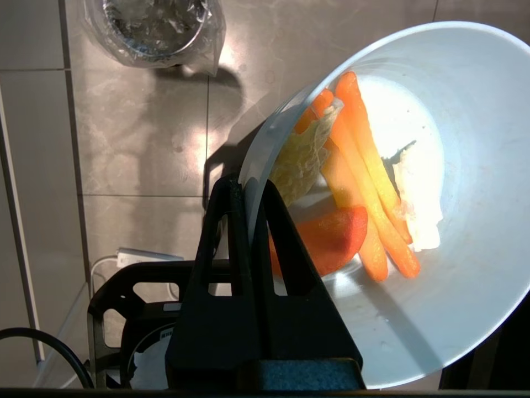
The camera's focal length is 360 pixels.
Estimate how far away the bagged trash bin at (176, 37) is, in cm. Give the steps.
Physical size: about 25.9 cm
Edges: (90, 37), (223, 37)
Size in pixels = 223 - 90 = 133 px
Depth = focal length * physical size / size in pixels = 360 * 25.9 / 133 = 70.1 cm
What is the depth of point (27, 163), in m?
0.680
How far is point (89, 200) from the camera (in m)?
1.081
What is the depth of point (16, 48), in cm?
62.4
